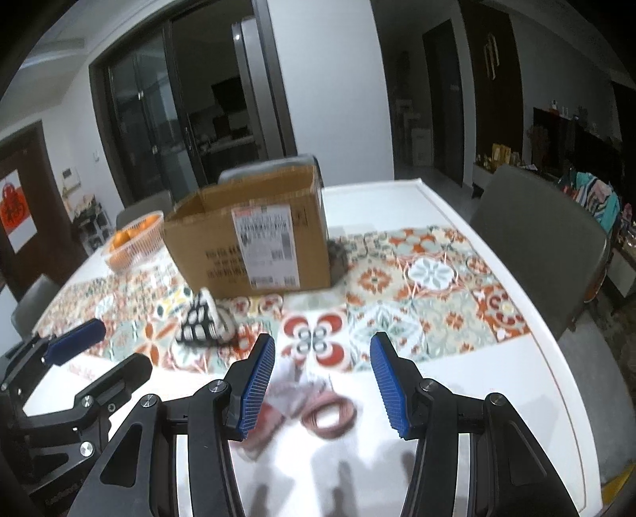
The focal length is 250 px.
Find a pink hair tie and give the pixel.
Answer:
(328, 416)

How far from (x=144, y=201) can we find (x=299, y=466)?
105.1 cm

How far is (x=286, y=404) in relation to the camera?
0.206m

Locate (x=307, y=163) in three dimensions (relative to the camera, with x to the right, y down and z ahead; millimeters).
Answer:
(-44, -338, 698)

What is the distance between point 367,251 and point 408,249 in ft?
0.236

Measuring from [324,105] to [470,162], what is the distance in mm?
1799

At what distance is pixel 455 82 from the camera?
1773 mm

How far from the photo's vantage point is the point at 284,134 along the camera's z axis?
129.6 cm

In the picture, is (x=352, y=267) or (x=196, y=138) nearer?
(x=352, y=267)

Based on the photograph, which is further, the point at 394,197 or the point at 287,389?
the point at 394,197

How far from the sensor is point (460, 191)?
2333 mm

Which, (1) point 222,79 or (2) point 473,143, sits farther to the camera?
(1) point 222,79

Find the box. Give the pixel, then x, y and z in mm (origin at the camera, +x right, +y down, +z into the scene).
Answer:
(251, 239), at (-89, -44, 300)

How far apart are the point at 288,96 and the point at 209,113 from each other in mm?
2603

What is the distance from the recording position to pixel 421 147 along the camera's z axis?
2.945 metres

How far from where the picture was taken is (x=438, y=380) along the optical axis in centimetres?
21.9

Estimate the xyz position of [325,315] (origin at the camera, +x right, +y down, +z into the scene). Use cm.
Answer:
(0.6, 5.5, 31.9)

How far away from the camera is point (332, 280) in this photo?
0.373 meters

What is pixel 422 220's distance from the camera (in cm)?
47.7
